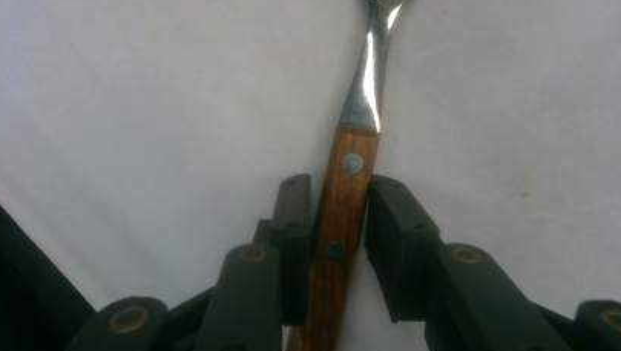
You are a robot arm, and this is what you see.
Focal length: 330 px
Comparing how far the handle seen at x=345, y=207 and point x=298, y=111 are from the camera, the farther is point x=298, y=111.
The range from the camera to point x=532, y=114 is 0.110 meters.
The distance between the lens and point x=295, y=98 is 0.111 meters.
In camera coordinates, point x=463, y=34 has a depth of 0.110 meters.
The segment joining point x=295, y=98 and point x=463, y=34 has a length of 0.060 meters.
The distance from the camera to point x=327, y=71 is 0.111 meters.
Along the camera's viewing axis, point x=272, y=14 is 0.111 meters out.
The Euclidean distance from the handle seen at x=345, y=207 to point x=272, y=14 measures 0.071 meters.
